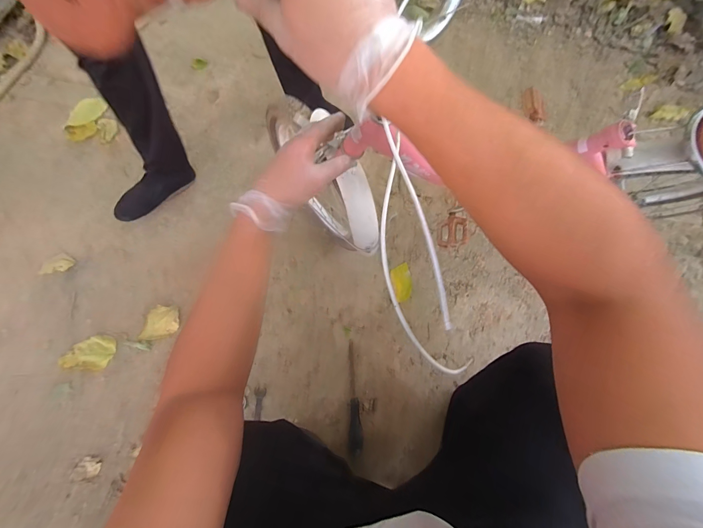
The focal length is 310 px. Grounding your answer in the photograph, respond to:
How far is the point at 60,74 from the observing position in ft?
4.05

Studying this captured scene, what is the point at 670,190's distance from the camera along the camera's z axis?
28.15 inches

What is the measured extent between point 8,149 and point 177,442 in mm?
1384

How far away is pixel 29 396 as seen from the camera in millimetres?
800

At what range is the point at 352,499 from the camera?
1.392ft

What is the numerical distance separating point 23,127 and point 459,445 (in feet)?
5.29

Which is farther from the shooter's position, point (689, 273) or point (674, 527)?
point (689, 273)

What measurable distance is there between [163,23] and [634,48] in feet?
5.83

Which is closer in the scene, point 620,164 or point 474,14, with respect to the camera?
point 620,164

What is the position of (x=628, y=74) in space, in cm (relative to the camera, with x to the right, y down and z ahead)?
(94.4, -64.6, 104.5)

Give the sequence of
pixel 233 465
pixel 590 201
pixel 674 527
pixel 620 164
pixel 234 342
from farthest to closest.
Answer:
1. pixel 620 164
2. pixel 234 342
3. pixel 233 465
4. pixel 590 201
5. pixel 674 527

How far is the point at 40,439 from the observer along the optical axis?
2.486ft

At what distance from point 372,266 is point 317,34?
69.2cm

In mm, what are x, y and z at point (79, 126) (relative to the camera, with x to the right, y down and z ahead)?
(-985, -497, 1108)

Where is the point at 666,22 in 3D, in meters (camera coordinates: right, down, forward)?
(1.085, -0.831, 1.053)

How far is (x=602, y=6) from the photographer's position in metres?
1.11

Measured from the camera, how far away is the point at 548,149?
0.19 metres

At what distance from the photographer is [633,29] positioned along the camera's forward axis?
3.548 feet

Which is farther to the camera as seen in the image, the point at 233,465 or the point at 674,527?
the point at 233,465

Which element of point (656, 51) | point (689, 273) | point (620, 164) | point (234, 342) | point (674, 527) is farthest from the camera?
point (656, 51)

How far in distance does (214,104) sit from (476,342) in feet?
3.84

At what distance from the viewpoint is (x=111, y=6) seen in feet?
0.32

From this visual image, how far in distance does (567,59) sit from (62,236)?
70.17 inches
